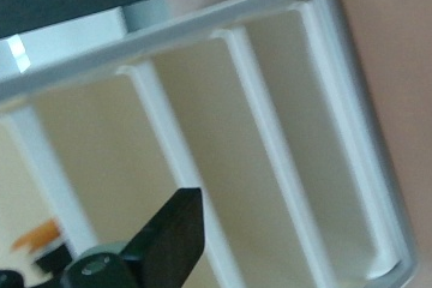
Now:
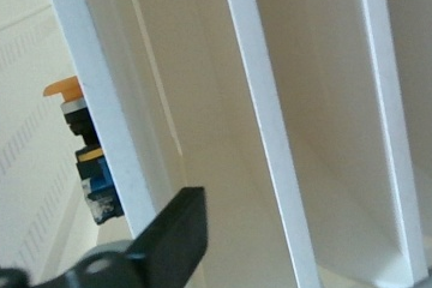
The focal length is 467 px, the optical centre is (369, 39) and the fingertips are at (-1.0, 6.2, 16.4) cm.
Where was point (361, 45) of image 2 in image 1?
[264, 151]
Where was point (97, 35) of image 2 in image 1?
[69, 184]
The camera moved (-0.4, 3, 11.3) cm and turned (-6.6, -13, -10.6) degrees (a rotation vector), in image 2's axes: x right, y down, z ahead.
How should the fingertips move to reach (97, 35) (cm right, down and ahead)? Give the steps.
Same point in image 1: (69, 184)
Lens distortion: small
Without the rotation = (69, 184) rotated by (6.6, 13, 10.6) degrees = (192, 74)
Shift in x = 192 - 97 = 95 px
Pixels from centre = 192 - 369 = -177 px
Depth = (focal length * move right - pixels from centre * move ahead) / shift = (467 * (-0.4) - (-177) * 11.3) / 95 = (-186.8 - (-2000.1)) / 95 = 1813.3 / 95 = 19.1 cm
Right of the camera = (x - centre x) * depth / focal length = (97 - 369) * 19.1 / 467 = -11.1 cm
Down from the camera = (y - centre y) * depth / focal length = (35 - 39) * 19.1 / 467 = -0.2 cm
From the fingertips = (right, down, depth) - fingertips = (-11.1, -0.2, 19.1) - (-1.0, 6.2, 16.4) = (-10.1, -6.4, 2.7) cm
Is that point where the fingertips would close? no
